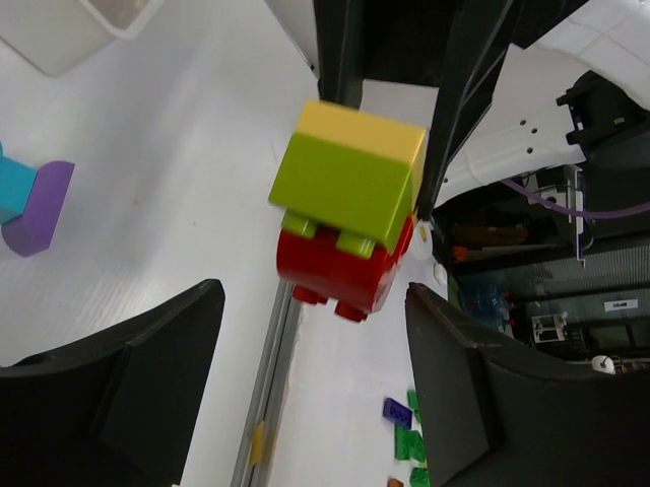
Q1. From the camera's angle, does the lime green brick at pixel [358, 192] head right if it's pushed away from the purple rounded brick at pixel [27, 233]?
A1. yes

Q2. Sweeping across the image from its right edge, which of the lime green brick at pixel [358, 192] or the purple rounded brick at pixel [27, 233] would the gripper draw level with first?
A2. the lime green brick

